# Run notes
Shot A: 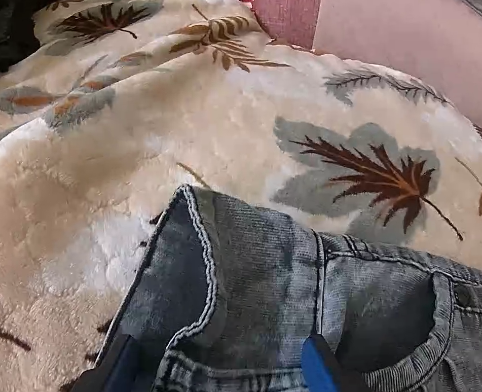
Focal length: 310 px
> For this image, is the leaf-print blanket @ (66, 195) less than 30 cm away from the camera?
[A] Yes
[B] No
[A]
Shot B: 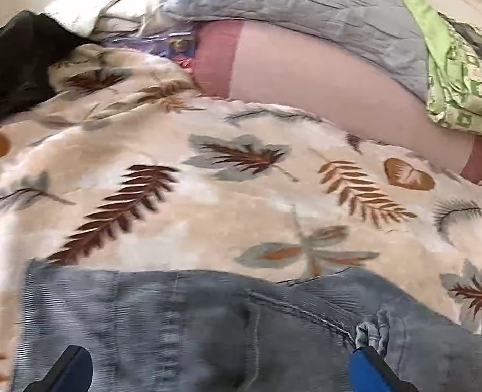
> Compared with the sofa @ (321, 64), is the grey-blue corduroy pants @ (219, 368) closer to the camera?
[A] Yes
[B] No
[A]
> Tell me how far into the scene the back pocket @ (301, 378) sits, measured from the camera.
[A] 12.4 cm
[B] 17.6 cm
[B]
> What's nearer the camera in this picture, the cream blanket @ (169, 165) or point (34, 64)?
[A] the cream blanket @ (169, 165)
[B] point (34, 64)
[A]
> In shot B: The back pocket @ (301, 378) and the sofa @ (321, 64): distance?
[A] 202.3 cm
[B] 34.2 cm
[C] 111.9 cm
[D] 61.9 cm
[D]
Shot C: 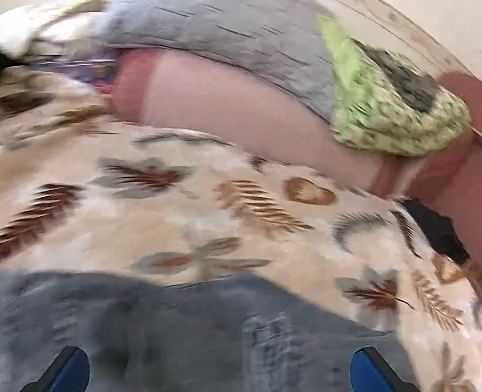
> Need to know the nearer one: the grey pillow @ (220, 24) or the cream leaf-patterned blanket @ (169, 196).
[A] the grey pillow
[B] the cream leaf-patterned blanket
[B]
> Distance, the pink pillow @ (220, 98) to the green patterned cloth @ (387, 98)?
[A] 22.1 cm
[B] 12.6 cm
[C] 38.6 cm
[C]
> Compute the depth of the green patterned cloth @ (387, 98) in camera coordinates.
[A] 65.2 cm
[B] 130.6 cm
[A]
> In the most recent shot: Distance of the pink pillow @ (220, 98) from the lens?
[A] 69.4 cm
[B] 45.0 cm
[A]
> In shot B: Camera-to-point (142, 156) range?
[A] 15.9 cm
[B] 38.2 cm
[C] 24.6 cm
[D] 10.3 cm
[B]
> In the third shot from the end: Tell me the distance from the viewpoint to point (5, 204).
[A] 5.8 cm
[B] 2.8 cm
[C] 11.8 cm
[C]
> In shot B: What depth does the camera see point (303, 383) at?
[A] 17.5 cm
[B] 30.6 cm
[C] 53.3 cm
[A]
